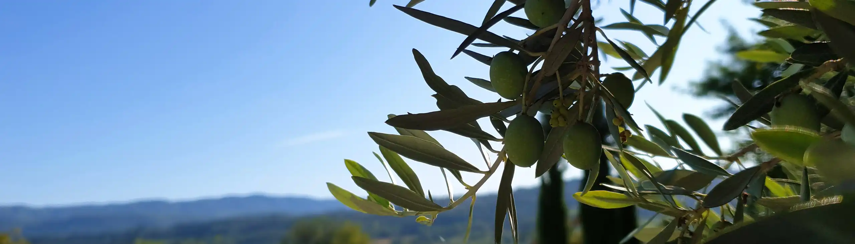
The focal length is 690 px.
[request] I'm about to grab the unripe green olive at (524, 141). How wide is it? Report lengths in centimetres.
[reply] 1.6 cm.
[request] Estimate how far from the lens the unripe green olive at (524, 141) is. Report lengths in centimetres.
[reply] 29.4 cm.
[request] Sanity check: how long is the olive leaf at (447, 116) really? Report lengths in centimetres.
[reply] 5.5 cm.
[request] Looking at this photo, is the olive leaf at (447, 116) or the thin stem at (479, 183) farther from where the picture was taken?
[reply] The thin stem.
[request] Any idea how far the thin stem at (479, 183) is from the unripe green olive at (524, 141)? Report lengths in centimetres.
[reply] 7.2 cm.
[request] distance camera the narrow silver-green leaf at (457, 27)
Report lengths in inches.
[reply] 12.1 in.
